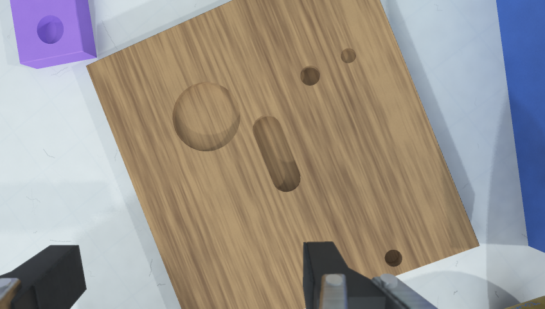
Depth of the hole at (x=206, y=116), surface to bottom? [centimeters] 0.5
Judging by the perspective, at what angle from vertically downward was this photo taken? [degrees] 5
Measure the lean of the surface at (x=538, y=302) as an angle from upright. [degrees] 16
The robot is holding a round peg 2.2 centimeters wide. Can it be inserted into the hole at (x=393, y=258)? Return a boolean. False
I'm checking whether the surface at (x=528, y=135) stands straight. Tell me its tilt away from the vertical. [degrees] 0
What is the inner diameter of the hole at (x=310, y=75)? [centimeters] 1.2
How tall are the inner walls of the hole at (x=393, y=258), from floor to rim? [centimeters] 0.8
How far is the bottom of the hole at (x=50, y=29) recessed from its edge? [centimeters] 0.7
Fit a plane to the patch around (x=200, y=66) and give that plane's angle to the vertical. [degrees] 90
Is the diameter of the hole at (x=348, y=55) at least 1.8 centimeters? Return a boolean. False
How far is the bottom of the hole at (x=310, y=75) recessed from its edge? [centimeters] 0.8
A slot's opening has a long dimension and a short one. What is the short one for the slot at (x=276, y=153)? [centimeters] 1.8
